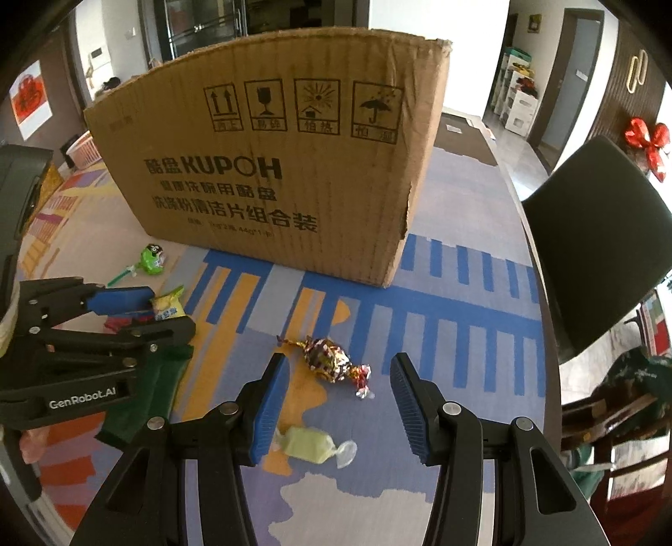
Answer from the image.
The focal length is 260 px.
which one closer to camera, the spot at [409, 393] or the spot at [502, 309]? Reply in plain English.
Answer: The spot at [409, 393] sits closer.
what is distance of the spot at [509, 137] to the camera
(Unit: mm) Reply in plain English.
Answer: Somewhere near 2152 mm.
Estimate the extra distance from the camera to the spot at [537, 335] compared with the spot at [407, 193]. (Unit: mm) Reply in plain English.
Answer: 54 mm farther.
